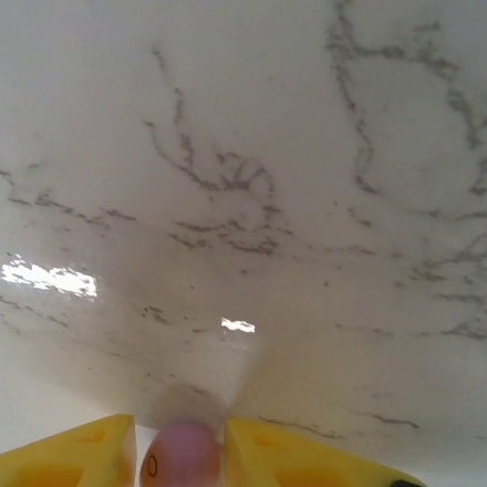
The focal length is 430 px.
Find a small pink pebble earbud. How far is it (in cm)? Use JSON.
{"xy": [182, 462], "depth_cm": 8.5}
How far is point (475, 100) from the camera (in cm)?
5.4
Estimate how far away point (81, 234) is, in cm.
7.6
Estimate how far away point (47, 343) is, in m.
0.090
